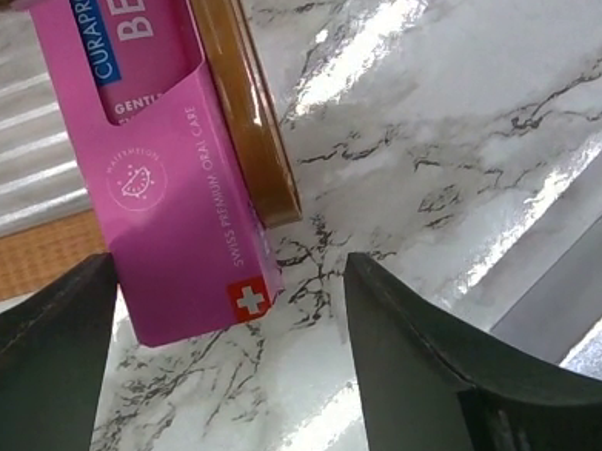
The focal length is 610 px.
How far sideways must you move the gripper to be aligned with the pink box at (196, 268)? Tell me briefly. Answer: Roughly 0.8 cm left for the pink box at (196, 268).
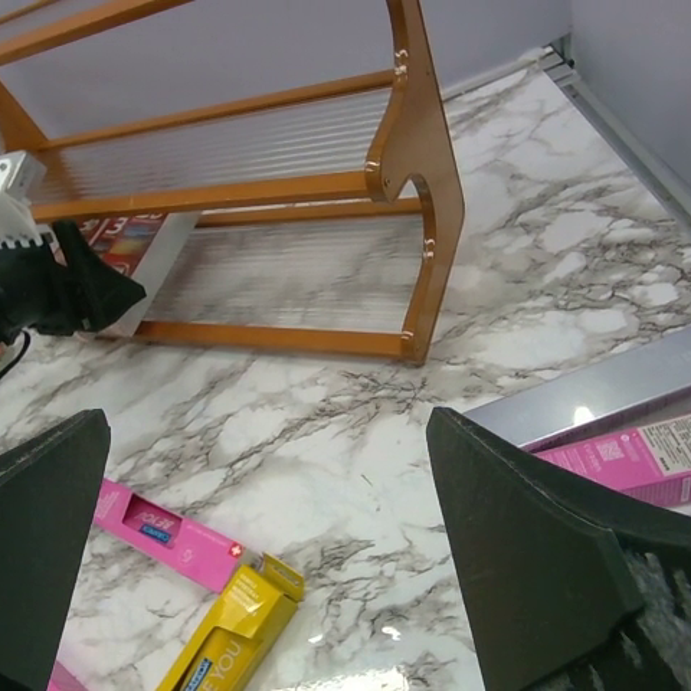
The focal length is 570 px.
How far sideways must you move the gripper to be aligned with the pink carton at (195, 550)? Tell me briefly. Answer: Roughly 6.1 cm left for the pink carton at (195, 550).
